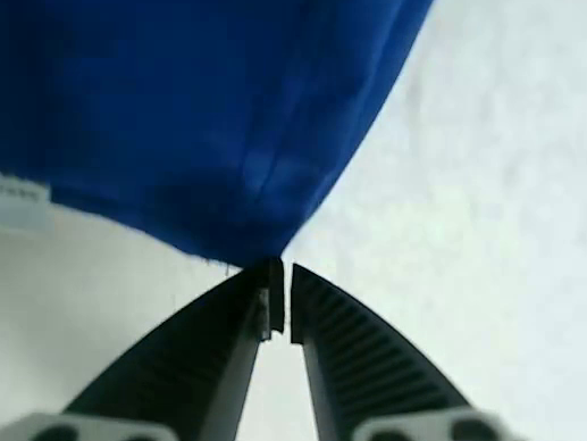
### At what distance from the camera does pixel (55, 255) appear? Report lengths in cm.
16.7 centimetres

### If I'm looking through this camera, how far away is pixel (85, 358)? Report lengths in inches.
7.7 inches

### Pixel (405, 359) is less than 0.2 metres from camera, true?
yes

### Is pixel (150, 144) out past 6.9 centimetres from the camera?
yes

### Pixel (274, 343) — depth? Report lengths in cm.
18.1 centimetres

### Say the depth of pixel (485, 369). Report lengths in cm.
17.8 centimetres

